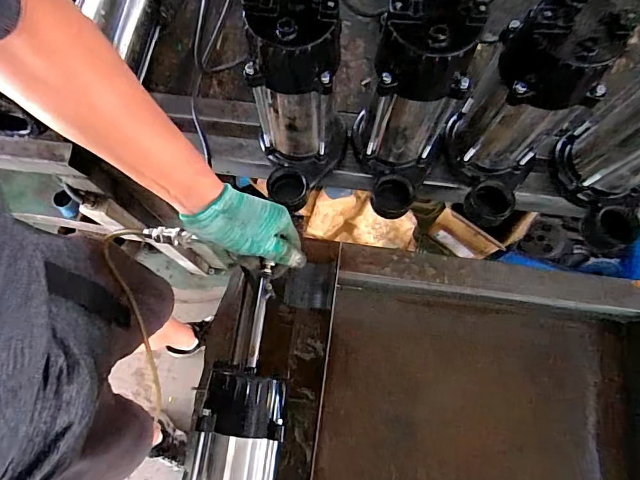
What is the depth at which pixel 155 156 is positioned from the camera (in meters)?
0.378

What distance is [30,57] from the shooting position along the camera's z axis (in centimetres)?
31.0

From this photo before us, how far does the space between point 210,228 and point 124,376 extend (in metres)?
0.999

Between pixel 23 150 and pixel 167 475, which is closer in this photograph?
pixel 23 150

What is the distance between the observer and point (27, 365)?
0.307 metres

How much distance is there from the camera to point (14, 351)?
295mm

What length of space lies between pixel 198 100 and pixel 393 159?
12.04 inches

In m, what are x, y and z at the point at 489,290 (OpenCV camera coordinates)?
(0.224, 0.067, 0.535)

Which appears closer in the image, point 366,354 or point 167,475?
point 366,354

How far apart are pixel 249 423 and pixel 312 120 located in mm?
334

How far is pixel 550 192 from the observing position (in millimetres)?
565

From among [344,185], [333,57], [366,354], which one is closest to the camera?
[333,57]

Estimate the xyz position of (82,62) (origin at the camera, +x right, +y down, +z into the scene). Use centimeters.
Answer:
(-19.6, -14.6, 32.8)

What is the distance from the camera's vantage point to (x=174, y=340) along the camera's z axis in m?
1.069

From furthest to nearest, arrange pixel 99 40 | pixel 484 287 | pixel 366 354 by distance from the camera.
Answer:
pixel 366 354 > pixel 484 287 > pixel 99 40

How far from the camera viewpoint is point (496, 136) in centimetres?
47.9

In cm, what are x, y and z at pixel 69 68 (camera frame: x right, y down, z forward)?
(-20.3, -13.9, 32.4)

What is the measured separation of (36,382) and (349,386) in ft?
1.622

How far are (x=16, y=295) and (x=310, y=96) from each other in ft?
1.028

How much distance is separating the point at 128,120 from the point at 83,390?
26.3cm

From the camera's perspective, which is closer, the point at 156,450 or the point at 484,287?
the point at 484,287

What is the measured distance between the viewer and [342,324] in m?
0.742

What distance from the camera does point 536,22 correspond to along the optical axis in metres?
0.363
